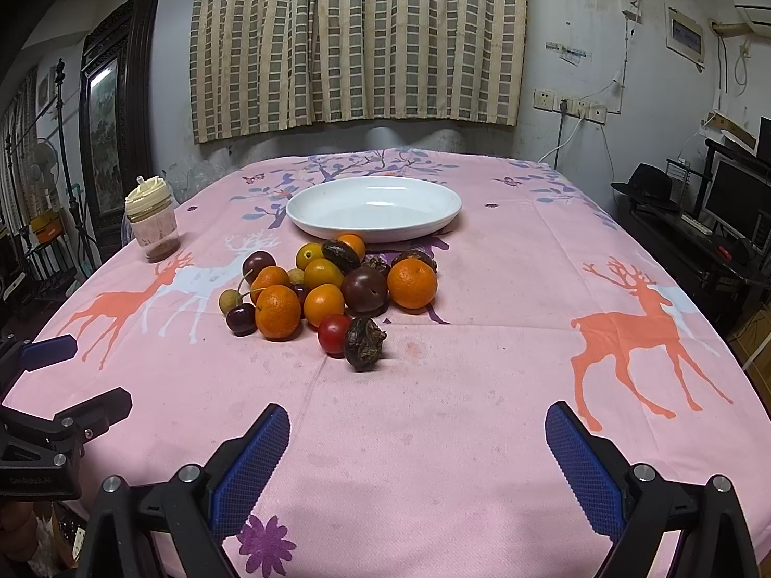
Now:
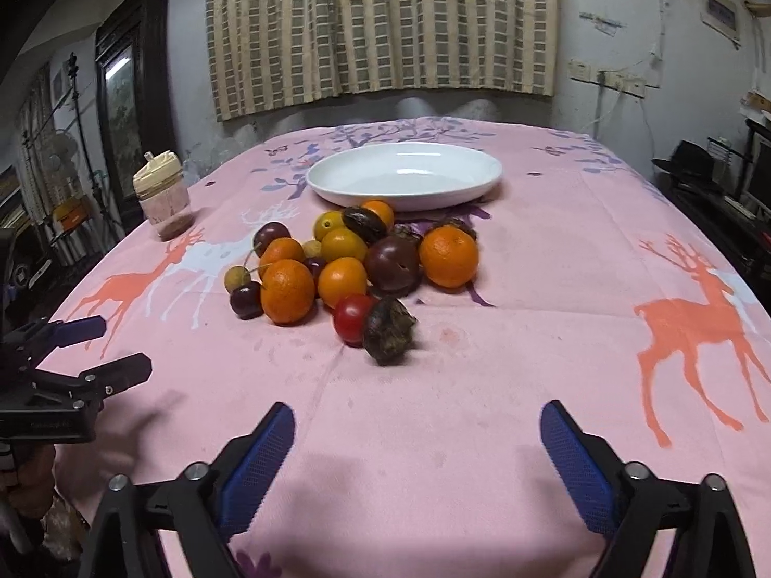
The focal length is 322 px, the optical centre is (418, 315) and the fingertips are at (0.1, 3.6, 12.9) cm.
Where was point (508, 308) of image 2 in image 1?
[462, 325]
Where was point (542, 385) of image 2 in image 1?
[489, 385]
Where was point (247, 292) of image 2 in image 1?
[242, 312]
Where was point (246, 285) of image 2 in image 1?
[241, 307]
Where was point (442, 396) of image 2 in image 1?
[408, 394]
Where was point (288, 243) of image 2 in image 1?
[277, 271]
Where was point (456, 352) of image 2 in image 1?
[418, 361]
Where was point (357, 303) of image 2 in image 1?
[337, 322]
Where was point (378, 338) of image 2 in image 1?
[356, 348]
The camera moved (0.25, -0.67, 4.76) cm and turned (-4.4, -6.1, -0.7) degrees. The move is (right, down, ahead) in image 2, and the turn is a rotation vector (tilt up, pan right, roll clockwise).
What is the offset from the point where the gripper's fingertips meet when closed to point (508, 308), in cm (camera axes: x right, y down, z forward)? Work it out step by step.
Same point in image 1: (462, 325)
Lens distortion: too large to triangulate
Estimated depth ~ 22.0 cm
Right of the camera ~ 6.4 cm
Down from the camera ~ -0.5 cm
Offset = (right, down, depth) - fingertips = (6.4, -0.5, 22.0) - (0.1, 3.6, 12.9) = (6.3, -4.1, 9.1) cm
Is that point where the fingertips would close? no
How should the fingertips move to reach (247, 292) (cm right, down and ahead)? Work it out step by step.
Same point in image 1: (242, 312)
Lens distortion: too large to triangulate
Estimated depth ~ 21.7 cm
Right of the camera ~ -12.9 cm
Down from the camera ~ -1.8 cm
Offset = (right, down, depth) - fingertips = (-12.9, -1.8, 21.7) - (0.1, 3.6, 12.9) = (-13.0, -5.4, 8.8) cm
Is that point where the fingertips would close? no
